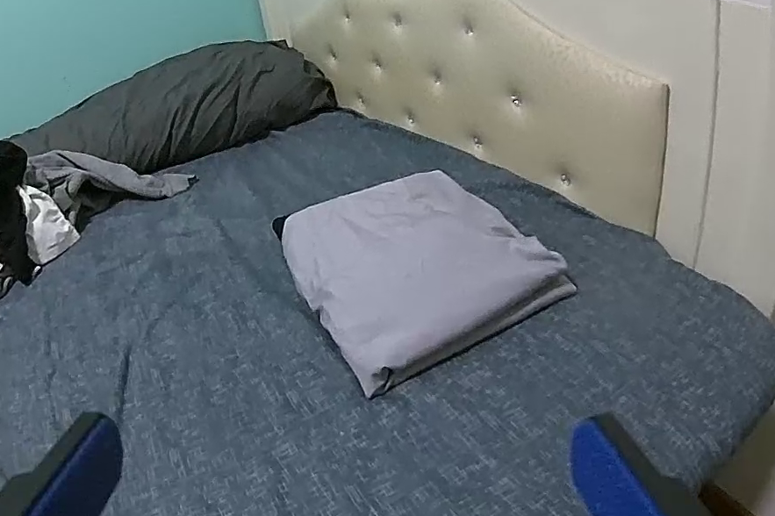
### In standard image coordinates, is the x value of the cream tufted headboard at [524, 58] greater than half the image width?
yes

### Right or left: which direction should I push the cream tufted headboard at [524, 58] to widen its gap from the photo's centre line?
right

